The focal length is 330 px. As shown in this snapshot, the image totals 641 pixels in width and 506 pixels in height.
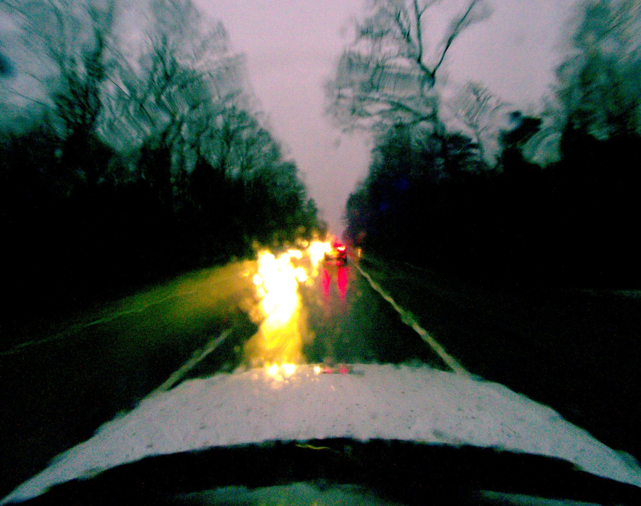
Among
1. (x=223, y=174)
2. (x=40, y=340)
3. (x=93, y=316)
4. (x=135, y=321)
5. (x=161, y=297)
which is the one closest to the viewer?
(x=40, y=340)

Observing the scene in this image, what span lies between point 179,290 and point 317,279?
10.5 meters

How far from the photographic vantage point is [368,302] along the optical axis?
806 centimetres

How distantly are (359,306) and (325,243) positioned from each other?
14.2 metres

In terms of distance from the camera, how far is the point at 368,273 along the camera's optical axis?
15.0 meters

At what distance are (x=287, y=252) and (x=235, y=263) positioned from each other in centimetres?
1164

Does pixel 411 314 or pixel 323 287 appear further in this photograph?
pixel 323 287

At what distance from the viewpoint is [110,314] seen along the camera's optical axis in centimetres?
789

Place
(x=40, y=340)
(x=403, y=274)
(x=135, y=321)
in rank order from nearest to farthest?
(x=40, y=340) < (x=135, y=321) < (x=403, y=274)

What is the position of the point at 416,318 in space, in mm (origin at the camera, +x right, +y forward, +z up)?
(1891, 6374, -1256)

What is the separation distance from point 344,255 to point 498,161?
413 inches

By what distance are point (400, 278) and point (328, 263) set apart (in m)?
8.53

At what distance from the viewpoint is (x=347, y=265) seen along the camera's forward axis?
2163 centimetres

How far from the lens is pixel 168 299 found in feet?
34.3

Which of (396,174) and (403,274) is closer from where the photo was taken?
(403,274)

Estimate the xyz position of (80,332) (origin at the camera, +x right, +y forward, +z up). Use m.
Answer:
(-4.80, 6.74, -1.56)

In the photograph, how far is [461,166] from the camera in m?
22.5

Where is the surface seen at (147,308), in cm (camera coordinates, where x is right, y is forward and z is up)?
(-466, 904, -148)

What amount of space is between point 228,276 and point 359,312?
10806mm

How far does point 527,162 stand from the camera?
15.7m

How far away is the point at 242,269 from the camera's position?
21.2 m

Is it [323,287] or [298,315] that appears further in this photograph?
[323,287]

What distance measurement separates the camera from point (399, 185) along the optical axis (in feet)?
98.7
